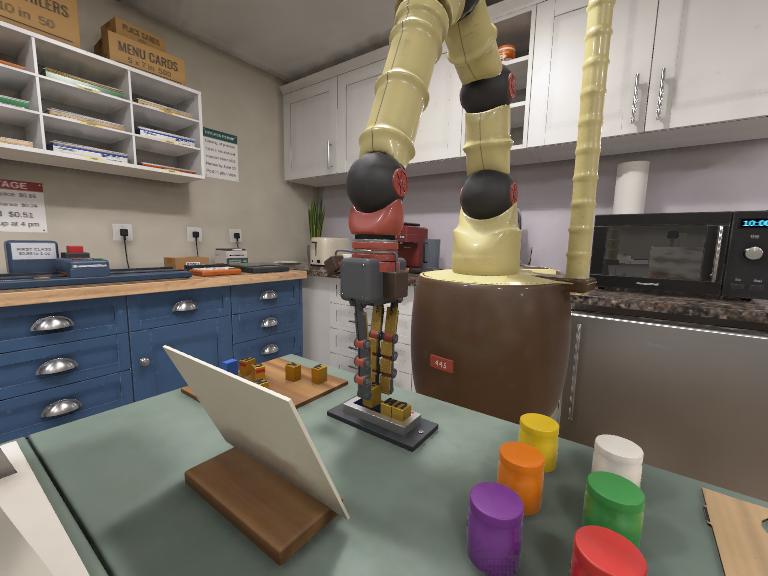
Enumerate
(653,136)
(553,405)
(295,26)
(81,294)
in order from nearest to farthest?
1. (553,405)
2. (81,294)
3. (653,136)
4. (295,26)

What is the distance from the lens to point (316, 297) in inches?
79.87

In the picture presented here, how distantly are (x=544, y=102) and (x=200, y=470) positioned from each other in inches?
67.05

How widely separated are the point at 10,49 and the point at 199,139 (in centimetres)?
67.4

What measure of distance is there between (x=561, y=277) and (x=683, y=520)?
501 millimetres

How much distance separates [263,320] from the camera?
1.781 metres

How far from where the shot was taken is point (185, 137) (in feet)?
5.537

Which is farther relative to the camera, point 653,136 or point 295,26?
point 295,26

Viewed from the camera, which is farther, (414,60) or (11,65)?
(11,65)

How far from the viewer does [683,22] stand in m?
1.192

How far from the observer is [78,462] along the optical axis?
1.306 feet

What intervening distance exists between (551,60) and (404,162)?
1.418 metres

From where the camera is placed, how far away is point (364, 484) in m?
0.371

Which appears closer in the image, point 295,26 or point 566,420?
point 566,420

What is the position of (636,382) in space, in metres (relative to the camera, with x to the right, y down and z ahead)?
(0.819, 0.306, 1.121)

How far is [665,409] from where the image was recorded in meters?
1.084

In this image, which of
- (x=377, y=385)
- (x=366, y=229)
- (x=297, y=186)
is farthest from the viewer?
(x=297, y=186)

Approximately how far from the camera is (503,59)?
1.559 meters

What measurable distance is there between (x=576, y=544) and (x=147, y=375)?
1.555 meters

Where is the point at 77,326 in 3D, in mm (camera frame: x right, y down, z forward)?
(-1047, 131, 1181)

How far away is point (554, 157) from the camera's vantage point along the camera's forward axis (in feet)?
5.480

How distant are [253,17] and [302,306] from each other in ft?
4.904

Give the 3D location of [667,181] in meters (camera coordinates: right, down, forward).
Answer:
(1.232, -0.463, 1.503)
